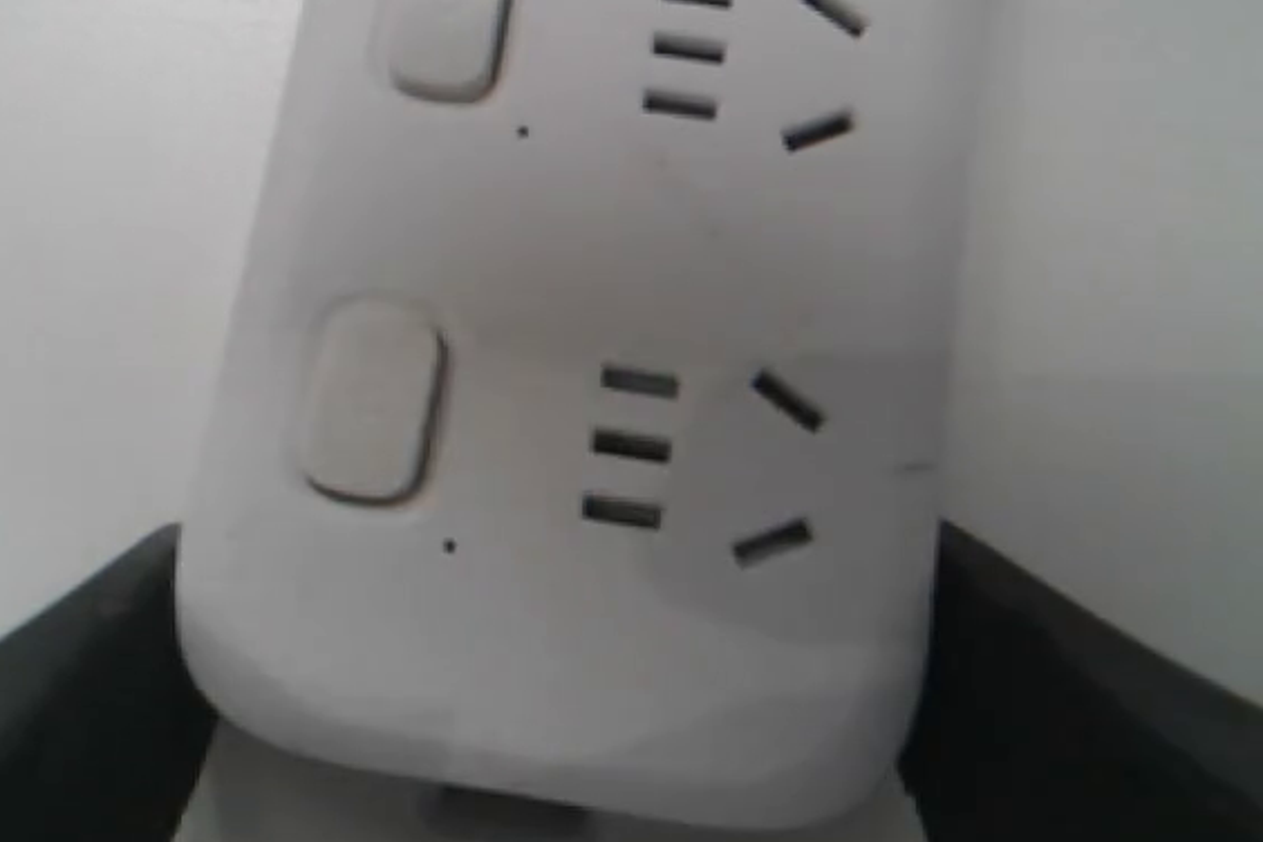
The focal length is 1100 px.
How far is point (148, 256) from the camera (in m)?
0.136
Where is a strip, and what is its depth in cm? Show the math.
Location: (569, 607)
Edges: (243, 293), (948, 355)
Size in pixels = √((948 - 243)² + (355 - 293)²) = 708 px
Physical size ≈ 6.4 cm
Distance from the camera = focal length × physical size / size in pixels = 1100 × 6.4 / 708 = 9.9 cm
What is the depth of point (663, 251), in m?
0.101
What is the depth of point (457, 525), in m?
0.092
